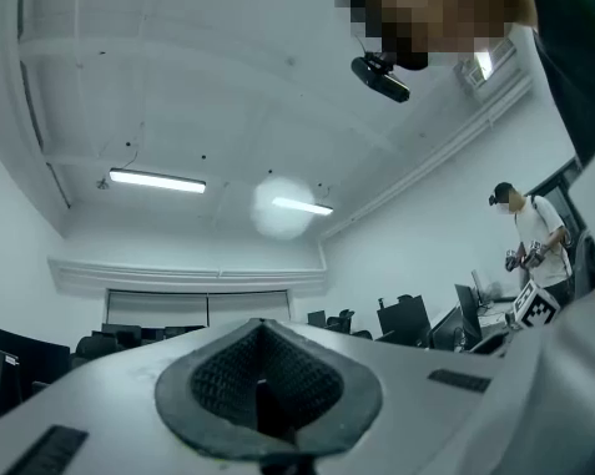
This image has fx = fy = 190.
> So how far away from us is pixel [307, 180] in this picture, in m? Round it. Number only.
3.4
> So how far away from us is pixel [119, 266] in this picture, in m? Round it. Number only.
2.0
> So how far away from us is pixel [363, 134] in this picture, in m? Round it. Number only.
2.6
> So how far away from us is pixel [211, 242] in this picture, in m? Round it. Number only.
3.3
